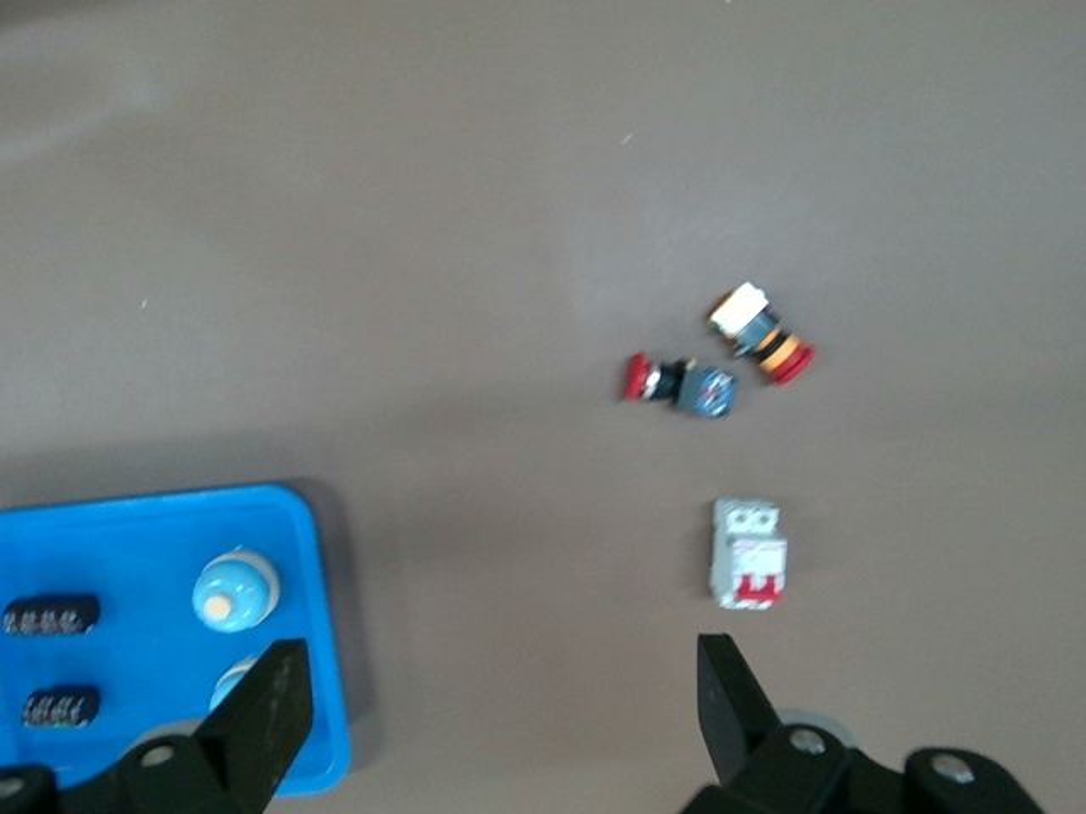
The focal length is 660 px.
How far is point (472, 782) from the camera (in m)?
0.57
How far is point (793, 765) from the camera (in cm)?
9.8
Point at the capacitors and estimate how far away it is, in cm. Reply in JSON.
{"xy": [46, 616], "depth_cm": 52.9}
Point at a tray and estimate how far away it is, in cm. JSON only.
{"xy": [168, 504], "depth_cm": 51.0}
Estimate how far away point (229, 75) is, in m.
0.50
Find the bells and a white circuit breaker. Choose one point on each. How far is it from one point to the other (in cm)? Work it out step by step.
Bells: at (235, 589), depth: about 51.4 cm
White circuit breaker: at (749, 553), depth: about 47.0 cm
Offset in the image plane: about 39.3 cm
Depth offset = 51.4 - 47.0 = 4.4 cm
Distance = sqrt(offset in the image plane^2 + depth offset^2) = sqrt(39.3^2 + 4.4^2) = 39.5 cm
